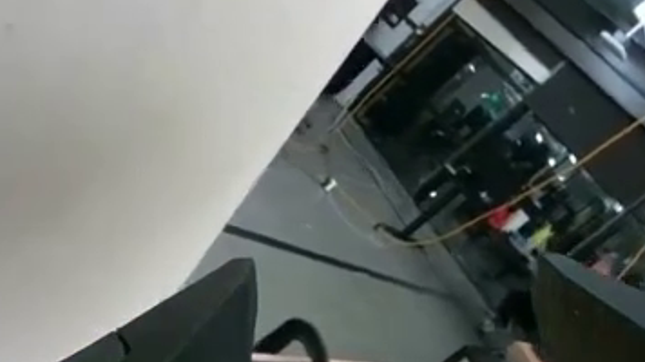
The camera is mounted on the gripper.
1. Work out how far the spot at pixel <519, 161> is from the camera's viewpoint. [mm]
approx. 4793 millimetres
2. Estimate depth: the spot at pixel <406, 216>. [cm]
approx. 514.7 centimetres
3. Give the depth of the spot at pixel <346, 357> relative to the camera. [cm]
approx. 284.6 centimetres
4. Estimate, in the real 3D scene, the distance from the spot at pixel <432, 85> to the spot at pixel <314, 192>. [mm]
approx. 1755 millimetres
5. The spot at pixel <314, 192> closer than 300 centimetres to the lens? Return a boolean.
false
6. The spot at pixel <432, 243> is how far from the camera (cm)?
approx. 505.7 centimetres
